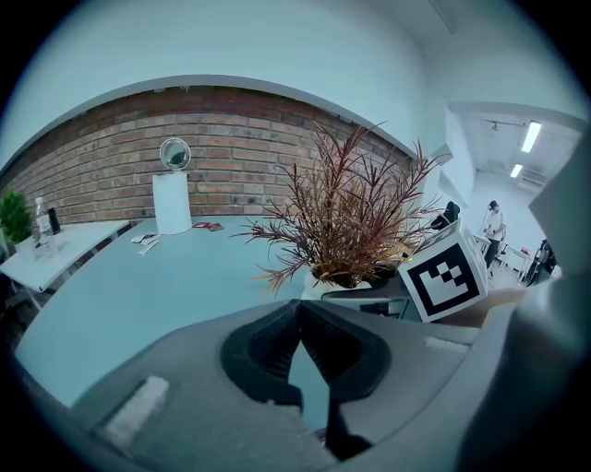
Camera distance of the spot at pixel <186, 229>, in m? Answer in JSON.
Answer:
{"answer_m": 0.446}
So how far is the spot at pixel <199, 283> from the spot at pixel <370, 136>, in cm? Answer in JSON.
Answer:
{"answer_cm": 125.0}
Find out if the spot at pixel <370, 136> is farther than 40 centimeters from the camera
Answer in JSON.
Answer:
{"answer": true}
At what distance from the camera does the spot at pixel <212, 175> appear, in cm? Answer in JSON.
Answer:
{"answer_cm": 59.3}
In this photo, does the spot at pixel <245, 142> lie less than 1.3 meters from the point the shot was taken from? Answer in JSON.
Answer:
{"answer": true}
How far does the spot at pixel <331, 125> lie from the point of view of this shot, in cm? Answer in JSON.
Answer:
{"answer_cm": 71.3}
